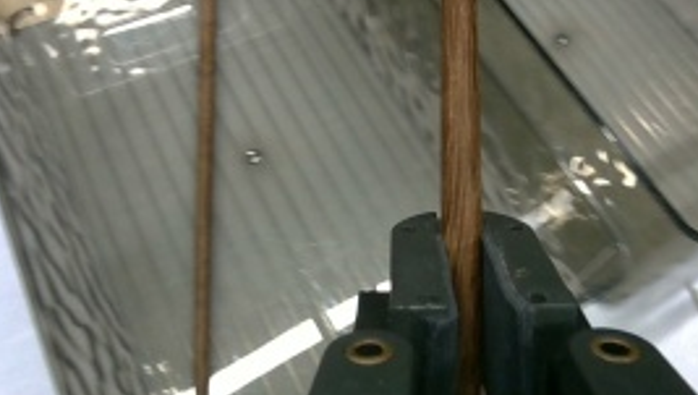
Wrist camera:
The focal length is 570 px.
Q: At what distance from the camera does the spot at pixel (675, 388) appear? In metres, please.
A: The depth is 0.059 m.
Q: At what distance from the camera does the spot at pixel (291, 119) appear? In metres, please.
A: The depth is 0.272 m.
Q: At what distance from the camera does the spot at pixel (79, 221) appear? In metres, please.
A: The depth is 0.245 m.
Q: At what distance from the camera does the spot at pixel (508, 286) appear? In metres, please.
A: The depth is 0.081 m.
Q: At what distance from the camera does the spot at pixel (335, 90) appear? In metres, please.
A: The depth is 0.279 m.
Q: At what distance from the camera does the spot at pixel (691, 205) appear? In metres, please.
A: The depth is 0.253 m.
